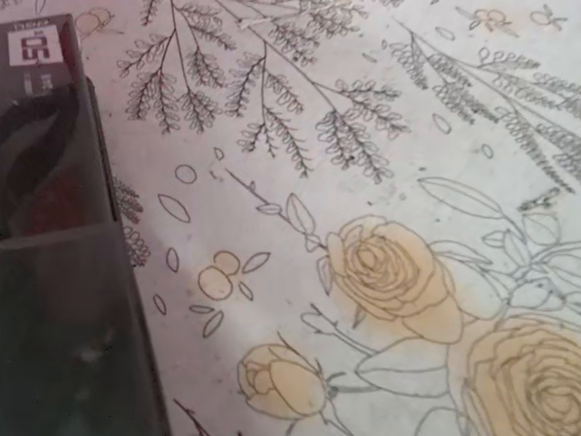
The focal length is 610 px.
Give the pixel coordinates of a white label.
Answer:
(37, 47)

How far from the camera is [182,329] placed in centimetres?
15.0

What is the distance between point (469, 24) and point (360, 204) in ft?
0.264

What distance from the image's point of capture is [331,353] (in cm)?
15.6

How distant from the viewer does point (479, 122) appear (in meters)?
0.201

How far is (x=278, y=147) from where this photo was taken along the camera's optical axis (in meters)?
0.184

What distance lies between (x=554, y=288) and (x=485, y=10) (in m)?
0.095

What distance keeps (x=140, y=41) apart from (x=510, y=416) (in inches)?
5.42

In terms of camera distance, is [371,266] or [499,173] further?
[499,173]

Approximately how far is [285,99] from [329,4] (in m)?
0.045

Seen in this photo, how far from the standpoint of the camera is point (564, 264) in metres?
0.180

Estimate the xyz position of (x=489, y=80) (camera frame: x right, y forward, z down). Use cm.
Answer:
(5.5, 21.1, -4.0)

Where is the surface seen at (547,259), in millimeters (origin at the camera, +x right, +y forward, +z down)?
(58, 180, 8)

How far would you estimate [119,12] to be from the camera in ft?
0.667

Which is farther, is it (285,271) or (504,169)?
(504,169)

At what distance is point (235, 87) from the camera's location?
0.194 m

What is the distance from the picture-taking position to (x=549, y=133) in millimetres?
203
